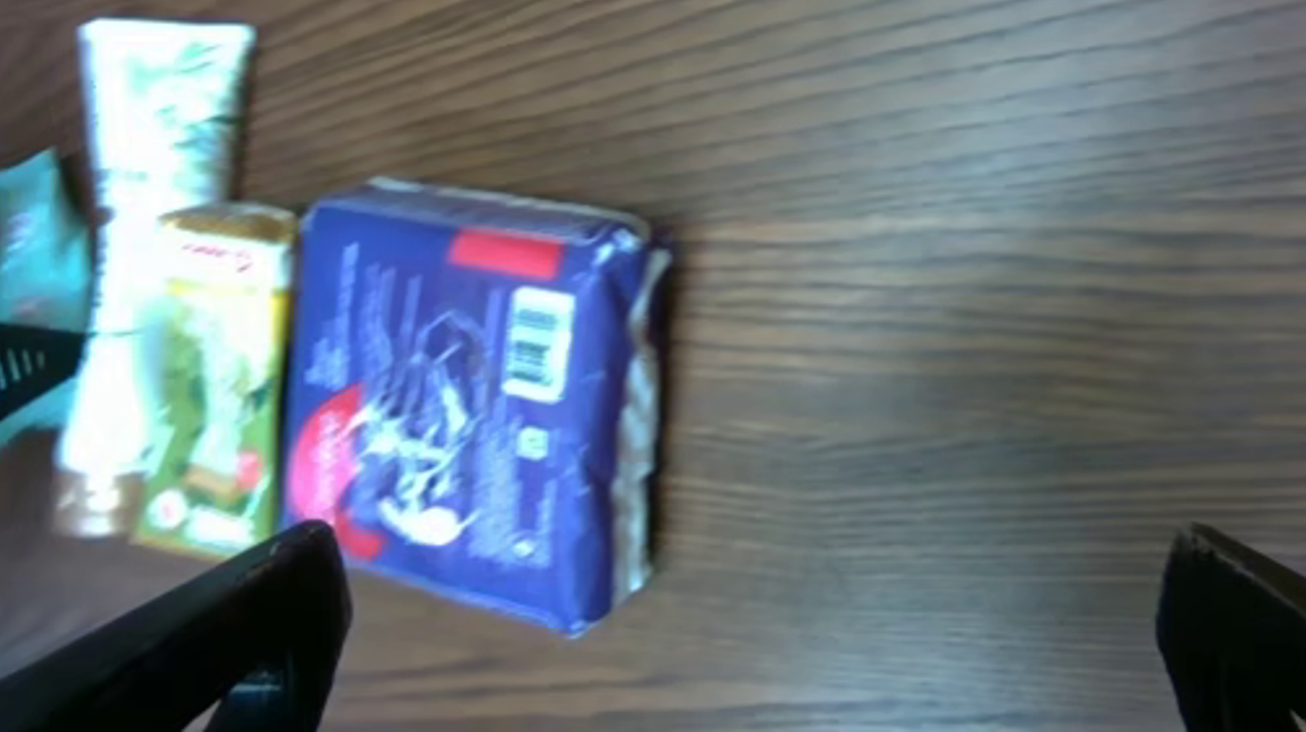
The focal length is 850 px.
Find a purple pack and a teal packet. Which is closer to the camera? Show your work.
Purple pack: at (471, 432), depth ~ 26.0 cm
Teal packet: at (9, 247), depth ~ 37.2 cm
Depths: 26.0 < 37.2
Closer to the camera: purple pack
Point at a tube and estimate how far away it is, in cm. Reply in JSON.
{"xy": [164, 68], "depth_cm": 34.8}
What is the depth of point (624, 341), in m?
0.261
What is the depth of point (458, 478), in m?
0.263
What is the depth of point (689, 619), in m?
0.307
